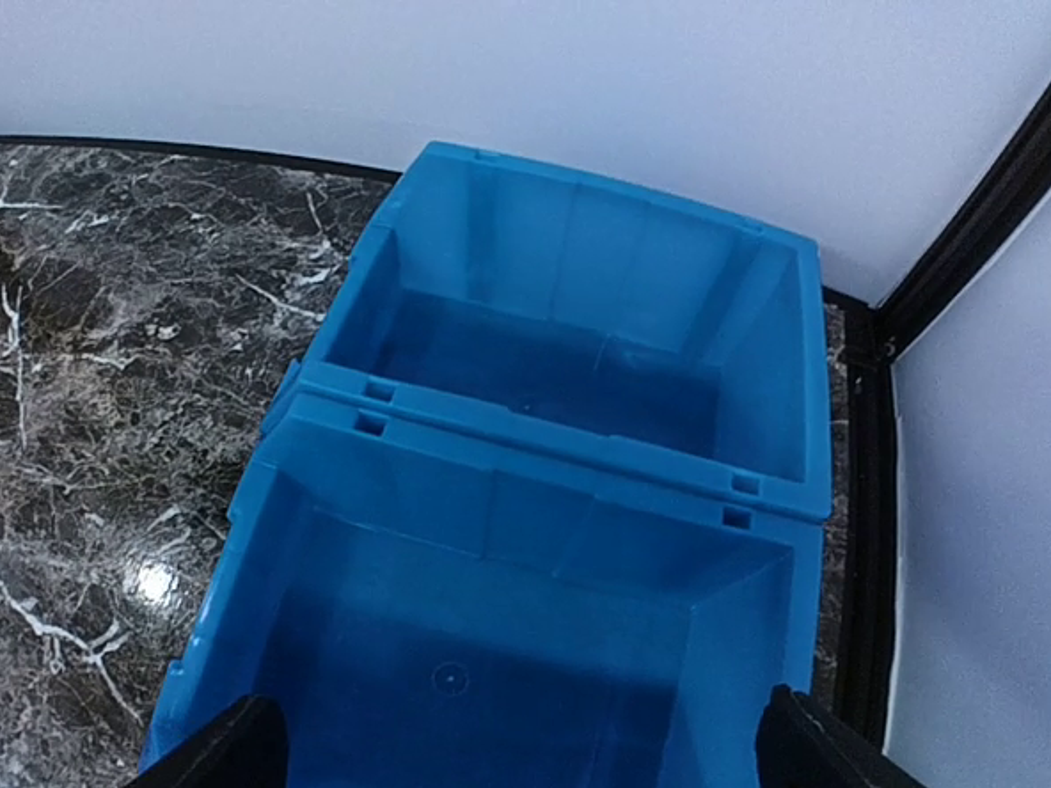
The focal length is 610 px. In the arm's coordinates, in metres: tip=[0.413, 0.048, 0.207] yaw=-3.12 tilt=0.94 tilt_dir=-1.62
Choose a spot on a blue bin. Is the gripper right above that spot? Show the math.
Blue bin: at (584, 318)
Where the gripper would land: (482, 730)
Error right in the picture ≈ 0.055 m
Error up in the picture ≈ 0.228 m
Picture right, in the arm's axes = (cos(yaw), sin(yaw)) = (cos(-3.12), sin(-3.12)) = (-1.000, -0.022)
Picture up, in the arm's axes = (-sin(yaw), cos(yaw)) = (0.022, -1.000)
Move = error right × picture right + error up × picture up = 0.055 × (-1.000, -0.022) + 0.228 × (0.022, -1.000) = (-0.050, -0.229) m
New position = tip + move = (0.413, 0.048) + (-0.050, -0.229) = (0.363, -0.181) m
Distance to move = √((-0.050)² + (-0.229)²) = 0.234 m
Lined up (within 0.02 m)? 0.234 ≥ 0.02, so no
